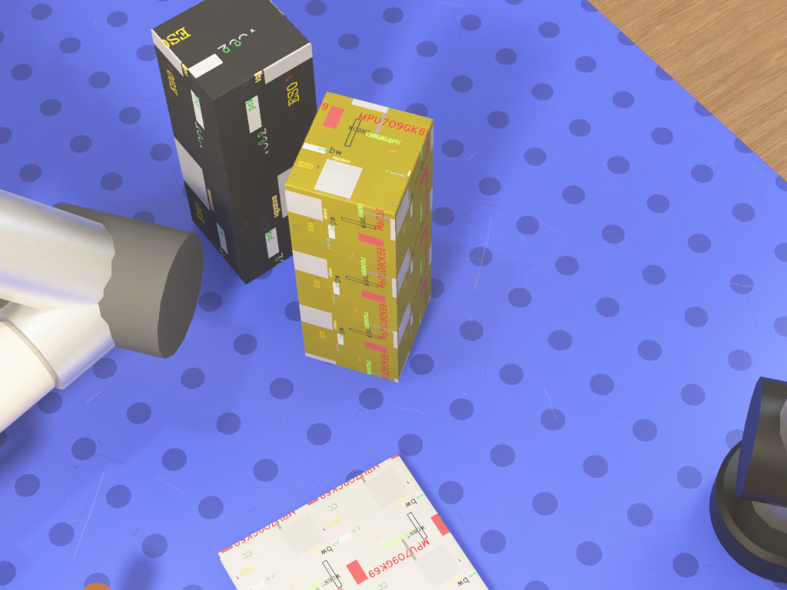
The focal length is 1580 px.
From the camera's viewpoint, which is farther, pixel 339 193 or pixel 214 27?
pixel 214 27

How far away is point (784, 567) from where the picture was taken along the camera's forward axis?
39.23 inches

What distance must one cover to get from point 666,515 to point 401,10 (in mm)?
475

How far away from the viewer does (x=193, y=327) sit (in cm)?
112.7

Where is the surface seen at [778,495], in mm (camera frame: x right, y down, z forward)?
(230, 119, 942)

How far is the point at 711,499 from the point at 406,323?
23.3 cm

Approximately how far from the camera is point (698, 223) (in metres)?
1.167

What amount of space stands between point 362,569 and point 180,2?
517 millimetres

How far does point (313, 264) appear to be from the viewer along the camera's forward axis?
100.1 cm

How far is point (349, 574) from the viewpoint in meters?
1.017

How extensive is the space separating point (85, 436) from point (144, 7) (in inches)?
15.24

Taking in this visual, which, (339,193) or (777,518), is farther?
(777,518)

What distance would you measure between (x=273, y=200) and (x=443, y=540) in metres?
0.259

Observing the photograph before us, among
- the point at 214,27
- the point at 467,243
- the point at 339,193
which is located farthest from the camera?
the point at 467,243

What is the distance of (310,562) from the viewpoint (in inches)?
40.21

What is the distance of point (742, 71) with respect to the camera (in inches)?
93.52

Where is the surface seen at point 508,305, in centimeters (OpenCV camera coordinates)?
(8.2, 0.7, 113.3)

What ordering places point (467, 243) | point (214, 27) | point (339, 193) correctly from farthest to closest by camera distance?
point (467, 243)
point (214, 27)
point (339, 193)

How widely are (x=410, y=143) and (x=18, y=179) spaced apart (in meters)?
0.385

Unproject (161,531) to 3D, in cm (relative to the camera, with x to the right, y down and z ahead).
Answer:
(-15.4, 15.7, 104.6)

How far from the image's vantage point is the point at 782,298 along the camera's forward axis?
1133 millimetres

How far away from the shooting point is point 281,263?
115.4 cm
